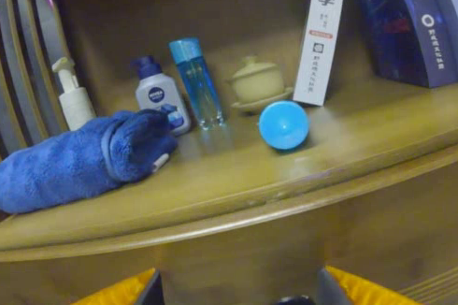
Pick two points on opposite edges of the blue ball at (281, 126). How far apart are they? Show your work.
True size ≈ 3.1 cm
Endpoints: (261, 135), (306, 117)
Size in the image = √((306 - 261)² + (135 - 117)²) = 48 px
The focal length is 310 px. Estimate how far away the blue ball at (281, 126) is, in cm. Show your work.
Depth = focal length × true size / size in the image = 310 × 3.1 / 48 = 20.0 cm
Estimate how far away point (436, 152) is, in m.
0.134
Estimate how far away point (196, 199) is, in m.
0.153
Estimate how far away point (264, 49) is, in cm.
44.8
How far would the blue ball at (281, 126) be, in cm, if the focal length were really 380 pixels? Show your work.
Depth = focal length × true size / size in the image = 380 × 3.1 / 48 = 24.5 cm
